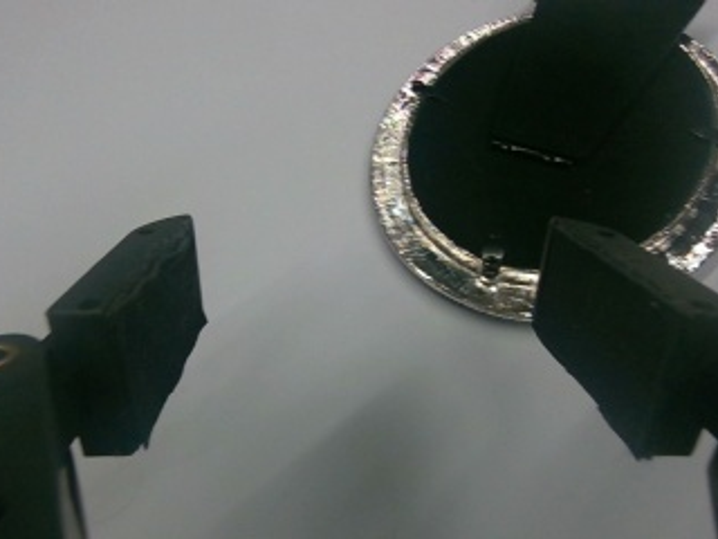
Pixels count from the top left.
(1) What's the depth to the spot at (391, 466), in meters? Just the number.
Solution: 0.125
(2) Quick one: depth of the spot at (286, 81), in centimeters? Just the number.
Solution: 24.2
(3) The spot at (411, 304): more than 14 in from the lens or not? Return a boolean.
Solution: False
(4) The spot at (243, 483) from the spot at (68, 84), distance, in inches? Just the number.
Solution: 9.6
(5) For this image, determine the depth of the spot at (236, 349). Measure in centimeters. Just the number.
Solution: 14.9
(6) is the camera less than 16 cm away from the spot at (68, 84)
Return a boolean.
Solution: False
